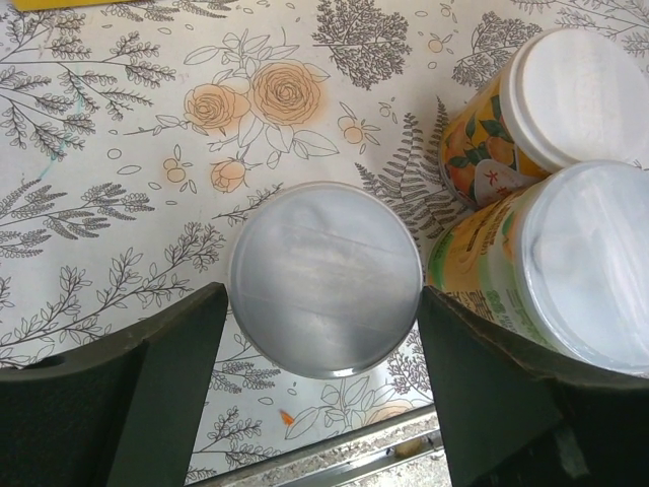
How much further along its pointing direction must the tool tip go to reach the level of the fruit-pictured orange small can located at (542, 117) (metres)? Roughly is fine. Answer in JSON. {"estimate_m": 0.06}
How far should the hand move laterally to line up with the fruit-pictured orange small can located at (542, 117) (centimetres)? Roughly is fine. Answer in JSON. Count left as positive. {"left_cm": -9}
